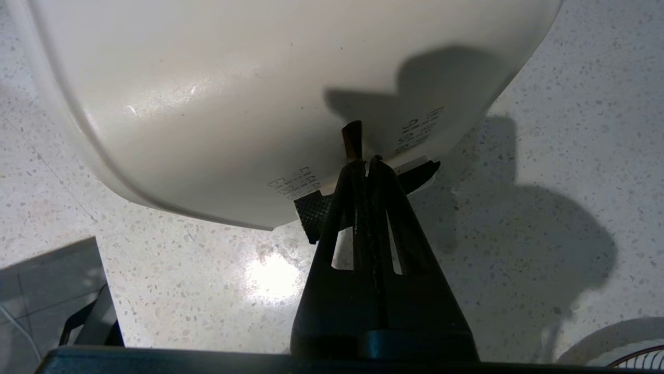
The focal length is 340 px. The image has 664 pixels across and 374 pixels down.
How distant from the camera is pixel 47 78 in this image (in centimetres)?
7.3

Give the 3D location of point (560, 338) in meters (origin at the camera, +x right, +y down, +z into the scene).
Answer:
(0.139, 0.094, 0.206)

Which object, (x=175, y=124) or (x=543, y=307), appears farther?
(x=543, y=307)

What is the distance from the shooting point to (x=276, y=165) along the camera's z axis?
100mm

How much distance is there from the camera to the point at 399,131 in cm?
11.3

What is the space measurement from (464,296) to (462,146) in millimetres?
96

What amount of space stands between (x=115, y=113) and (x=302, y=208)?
0.07 meters

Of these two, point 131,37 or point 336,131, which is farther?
point 336,131

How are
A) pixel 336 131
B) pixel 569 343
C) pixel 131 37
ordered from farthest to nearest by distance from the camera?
1. pixel 569 343
2. pixel 336 131
3. pixel 131 37

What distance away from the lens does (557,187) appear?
0.21 meters

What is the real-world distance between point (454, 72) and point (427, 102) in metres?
0.01

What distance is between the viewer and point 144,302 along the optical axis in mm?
219

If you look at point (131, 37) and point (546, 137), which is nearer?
point (131, 37)

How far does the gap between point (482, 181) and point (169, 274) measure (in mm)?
213

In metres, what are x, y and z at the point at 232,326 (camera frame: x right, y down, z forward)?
(-0.067, 0.091, 0.216)

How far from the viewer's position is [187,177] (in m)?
0.09

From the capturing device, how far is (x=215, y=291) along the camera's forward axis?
21.8 centimetres

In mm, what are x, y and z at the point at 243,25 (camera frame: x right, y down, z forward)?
(-20, -35, 71)

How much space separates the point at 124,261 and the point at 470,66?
235 millimetres

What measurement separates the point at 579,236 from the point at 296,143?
20.7 cm

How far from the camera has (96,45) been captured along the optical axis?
2.81 inches

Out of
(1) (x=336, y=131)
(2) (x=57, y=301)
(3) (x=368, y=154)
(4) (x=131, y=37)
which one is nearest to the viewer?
(4) (x=131, y=37)

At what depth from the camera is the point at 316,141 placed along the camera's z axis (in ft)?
0.31
